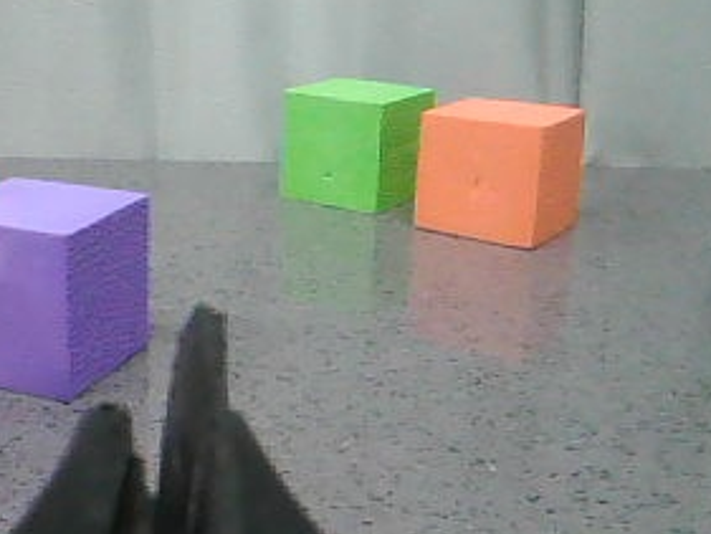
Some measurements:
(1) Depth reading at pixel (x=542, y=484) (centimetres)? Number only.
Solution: 38.4
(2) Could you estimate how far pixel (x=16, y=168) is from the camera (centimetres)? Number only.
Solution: 73.1
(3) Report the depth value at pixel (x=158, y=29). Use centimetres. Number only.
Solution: 73.9
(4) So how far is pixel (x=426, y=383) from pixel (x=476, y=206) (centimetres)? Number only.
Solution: 18.6
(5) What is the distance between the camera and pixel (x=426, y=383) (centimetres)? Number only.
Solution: 45.1
